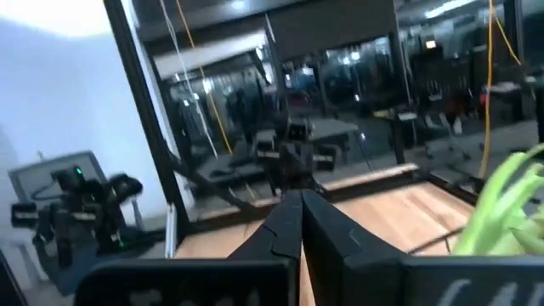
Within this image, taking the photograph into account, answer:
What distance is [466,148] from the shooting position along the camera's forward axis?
3471 mm

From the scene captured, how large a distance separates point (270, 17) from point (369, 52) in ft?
4.391

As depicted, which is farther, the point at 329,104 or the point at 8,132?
the point at 329,104

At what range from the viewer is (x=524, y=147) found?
3.084 meters

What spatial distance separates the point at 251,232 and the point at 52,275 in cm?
136.8

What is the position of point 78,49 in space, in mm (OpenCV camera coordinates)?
(-1917, -994, 2619)

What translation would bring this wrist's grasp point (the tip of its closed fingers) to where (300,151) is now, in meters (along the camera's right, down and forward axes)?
(0.041, -0.021, 0.500)

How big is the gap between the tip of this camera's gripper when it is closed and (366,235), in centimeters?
4.4

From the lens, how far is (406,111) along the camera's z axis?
250.5 cm

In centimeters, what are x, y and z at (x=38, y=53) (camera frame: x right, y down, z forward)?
(-207.2, -86.5, 235.8)

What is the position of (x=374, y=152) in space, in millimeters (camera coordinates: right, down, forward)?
(1332, -4, 3768)

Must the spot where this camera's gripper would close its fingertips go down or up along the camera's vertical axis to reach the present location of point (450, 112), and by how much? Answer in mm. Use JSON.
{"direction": "up", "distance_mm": 357}

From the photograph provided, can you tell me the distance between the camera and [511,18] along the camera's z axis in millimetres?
3074

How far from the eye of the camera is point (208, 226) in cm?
80.7

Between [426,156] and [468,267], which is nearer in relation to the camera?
[468,267]

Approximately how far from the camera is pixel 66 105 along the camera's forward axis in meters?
2.494

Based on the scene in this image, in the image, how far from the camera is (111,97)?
2824mm

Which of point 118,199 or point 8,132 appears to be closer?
point 118,199

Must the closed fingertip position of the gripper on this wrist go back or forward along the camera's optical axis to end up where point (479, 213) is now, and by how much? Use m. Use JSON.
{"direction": "forward", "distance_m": 0.193}

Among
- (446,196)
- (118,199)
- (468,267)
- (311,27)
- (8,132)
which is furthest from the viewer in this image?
(311,27)

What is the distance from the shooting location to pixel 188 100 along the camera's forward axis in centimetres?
368.2

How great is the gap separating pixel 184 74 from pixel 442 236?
3.639m

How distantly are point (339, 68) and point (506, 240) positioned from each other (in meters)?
3.577

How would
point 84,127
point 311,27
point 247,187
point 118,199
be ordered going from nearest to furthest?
point 118,199
point 247,187
point 84,127
point 311,27

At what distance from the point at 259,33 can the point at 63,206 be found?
327.9cm

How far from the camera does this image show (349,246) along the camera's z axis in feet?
0.203

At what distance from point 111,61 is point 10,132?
112.4 cm
